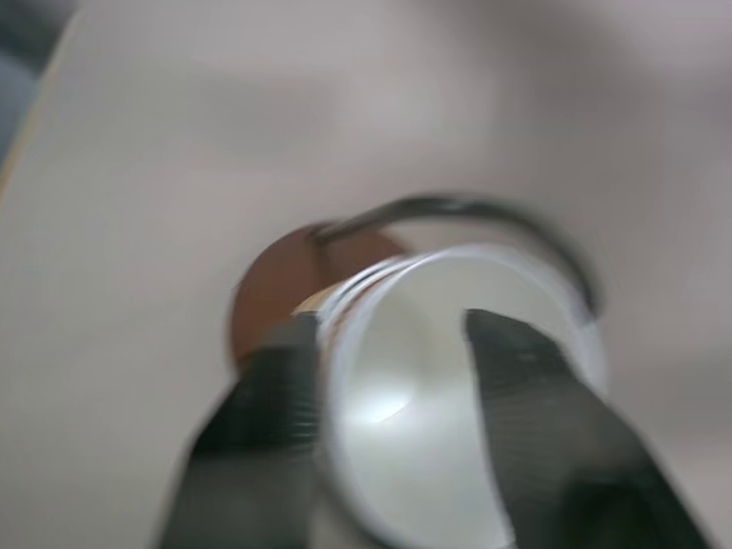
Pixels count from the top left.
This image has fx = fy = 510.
the depth at the spot at pixel (172, 94)?
A: 217 millimeters
B: 976 millimeters
C: 103 millimeters
D: 461 millimeters
=> A
depth of the spot at pixel (185, 97)
A: 780 millimeters
B: 1471 millimeters
C: 414 millimeters
D: 219 millimeters
=> D
Does the spot at pixel (631, 432) lie farther from the camera than the spot at pixel (162, 88)?
A: No
B: Yes
=> A
Distance of the spot at pixel (487, 405) from the lens?
A: 79 millimeters
B: 152 millimeters
C: 41 millimeters
=> A
Distance between the spot at pixel (487, 405) and the spot at pixel (185, 97) please
A: 198 millimeters
B: 279 millimeters
C: 100 millimeters
D: 141 millimeters
=> A
If I'm looking through this camera, how far away is the spot at pixel (524, 354)?
A: 16 millimeters
B: 27 millimeters
C: 78 millimeters
D: 46 millimeters
=> C
